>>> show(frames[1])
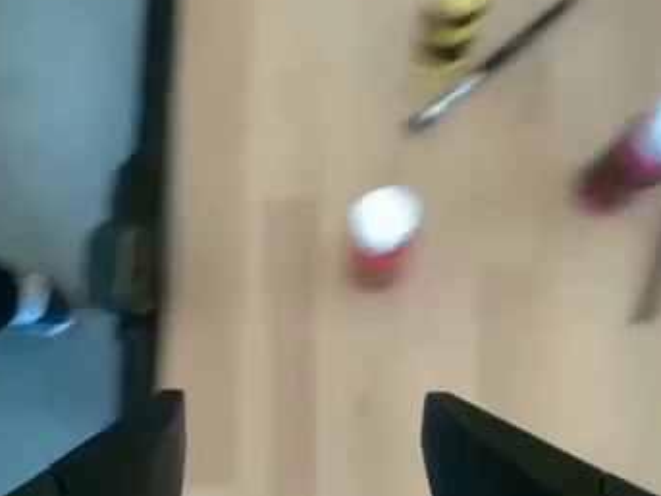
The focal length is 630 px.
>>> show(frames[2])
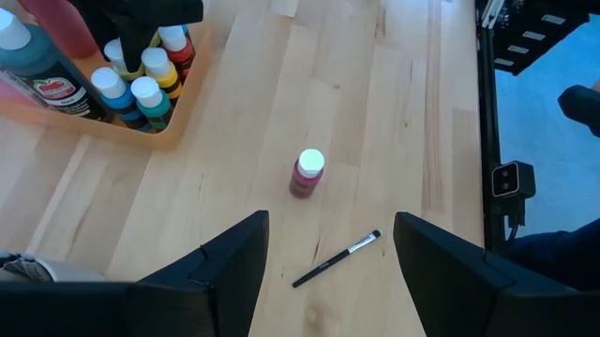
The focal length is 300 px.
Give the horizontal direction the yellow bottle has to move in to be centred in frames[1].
left
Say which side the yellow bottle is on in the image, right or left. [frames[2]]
left
